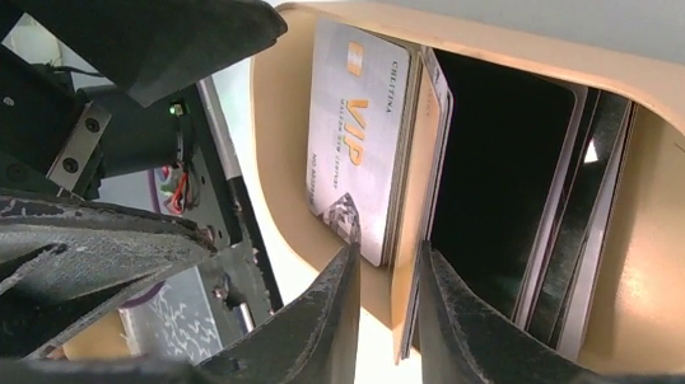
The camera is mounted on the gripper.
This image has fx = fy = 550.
How far sideways must you move the gripper to be aligned with the white credit card at (360, 69) (centimetres)? Number only. Count right as positive.
-1.0
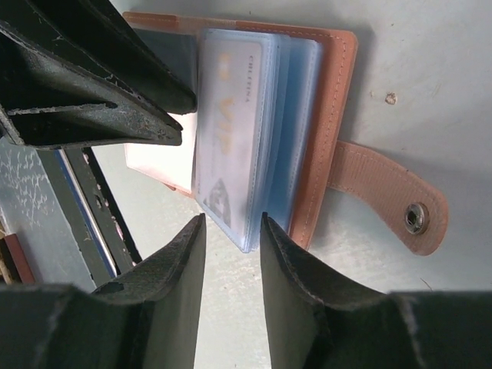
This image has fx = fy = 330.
How far sideways must you move the gripper to be aligned with the card holder at (344, 167) (centimetres)? Number only. Positive means right.
+4.7
